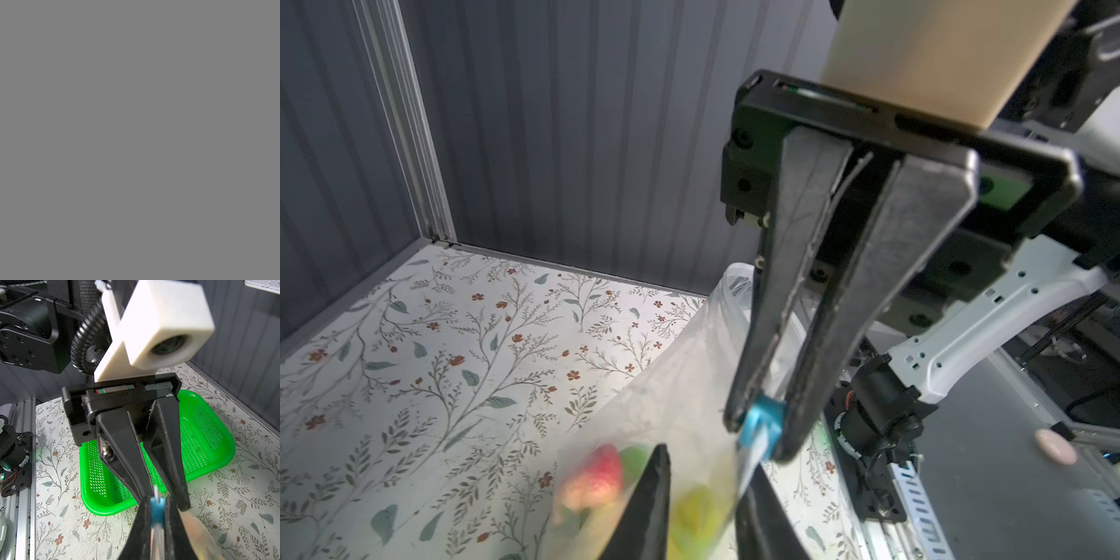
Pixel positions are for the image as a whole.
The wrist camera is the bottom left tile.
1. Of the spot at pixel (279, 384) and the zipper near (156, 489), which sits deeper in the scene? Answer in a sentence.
The spot at pixel (279, 384) is the more distant one.
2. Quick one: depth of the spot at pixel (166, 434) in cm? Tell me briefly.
Close to 12.2 cm.
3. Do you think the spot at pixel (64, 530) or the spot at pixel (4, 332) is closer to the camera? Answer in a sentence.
The spot at pixel (4, 332) is in front.
